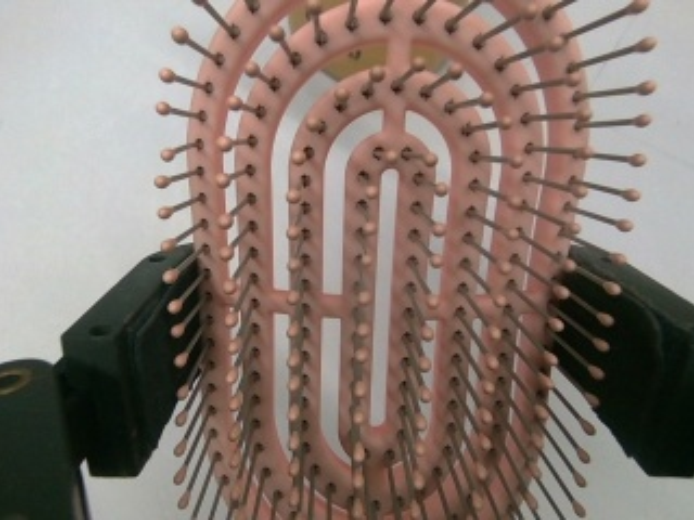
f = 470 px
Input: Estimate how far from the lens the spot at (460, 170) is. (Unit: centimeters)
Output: about 7.8cm
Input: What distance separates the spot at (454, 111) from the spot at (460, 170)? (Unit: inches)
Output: about 0.4in
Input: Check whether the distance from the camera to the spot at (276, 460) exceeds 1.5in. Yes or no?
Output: yes
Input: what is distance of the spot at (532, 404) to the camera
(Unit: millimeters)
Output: about 84mm
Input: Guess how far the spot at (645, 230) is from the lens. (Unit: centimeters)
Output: about 20.9cm
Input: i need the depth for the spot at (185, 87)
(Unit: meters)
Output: about 0.236m
